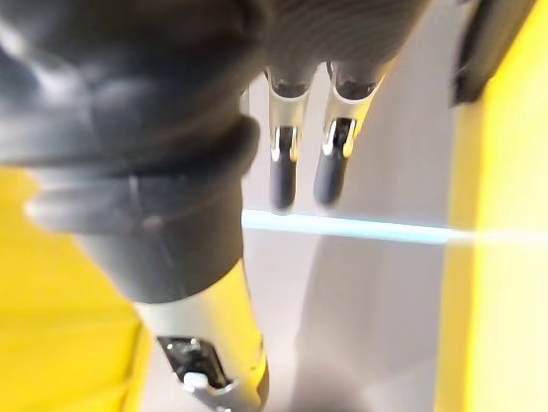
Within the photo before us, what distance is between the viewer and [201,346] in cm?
7.9

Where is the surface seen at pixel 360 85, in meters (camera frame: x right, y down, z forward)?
(0.035, -0.049, 0.125)

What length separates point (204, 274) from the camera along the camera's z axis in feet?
0.22

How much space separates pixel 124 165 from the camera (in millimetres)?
53

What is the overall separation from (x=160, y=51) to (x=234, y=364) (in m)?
0.09

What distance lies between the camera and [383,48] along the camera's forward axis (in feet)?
0.30

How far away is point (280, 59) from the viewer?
0.09 m

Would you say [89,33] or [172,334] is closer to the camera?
[89,33]

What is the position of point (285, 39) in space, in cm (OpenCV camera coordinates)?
(0.3, -4.3, 7.9)

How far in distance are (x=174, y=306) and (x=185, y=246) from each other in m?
0.01

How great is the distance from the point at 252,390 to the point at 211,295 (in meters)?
0.06

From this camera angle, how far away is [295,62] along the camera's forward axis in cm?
8.9

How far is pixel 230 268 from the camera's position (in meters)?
0.08

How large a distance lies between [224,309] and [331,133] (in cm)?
10.9

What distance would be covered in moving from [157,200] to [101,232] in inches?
0.43

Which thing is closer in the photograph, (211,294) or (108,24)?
(108,24)

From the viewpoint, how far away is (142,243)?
0.06 meters

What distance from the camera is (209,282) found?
0.07 m

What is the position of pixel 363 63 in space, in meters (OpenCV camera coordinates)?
(0.029, -0.046, 0.100)

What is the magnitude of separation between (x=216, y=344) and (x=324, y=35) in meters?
0.09
